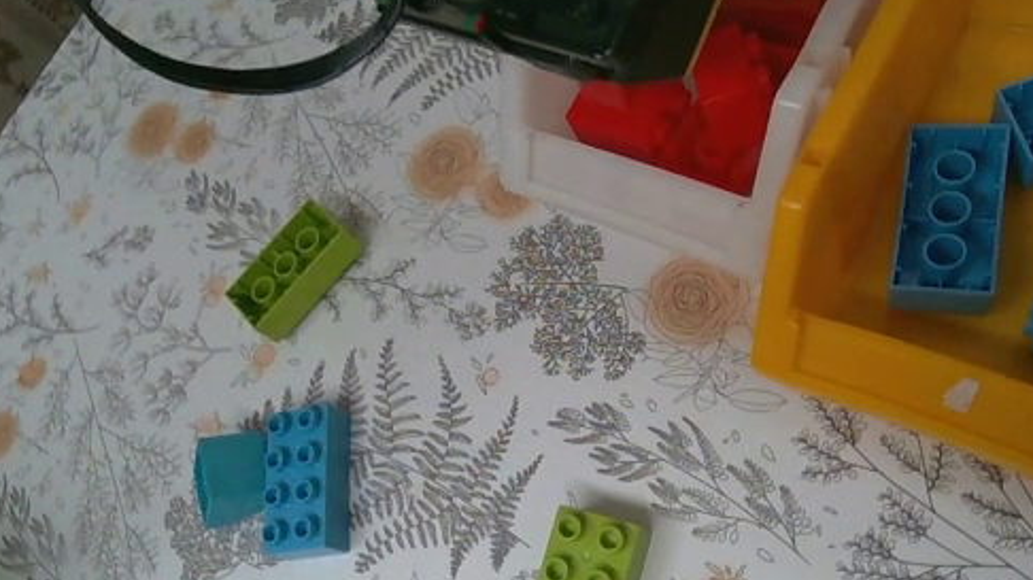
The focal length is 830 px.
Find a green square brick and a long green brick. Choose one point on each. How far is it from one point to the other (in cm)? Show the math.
Green square brick: at (596, 557), depth: about 29.5 cm
Long green brick: at (296, 266), depth: about 39.5 cm
Difference in the image plane: about 17.5 cm
Depth difference = 39.5 - 29.5 = 10.0 cm
Straight-line distance = sqrt(difference in the image plane^2 + depth difference^2) = sqrt(17.5^2 + 10.0^2) = 20.2 cm
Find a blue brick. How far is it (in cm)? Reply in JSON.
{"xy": [300, 481], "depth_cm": 35.2}
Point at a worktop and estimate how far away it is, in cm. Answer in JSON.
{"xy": [92, 379], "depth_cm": 45.7}
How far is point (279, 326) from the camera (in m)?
0.40
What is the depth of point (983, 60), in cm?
31.2
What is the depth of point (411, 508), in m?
0.35
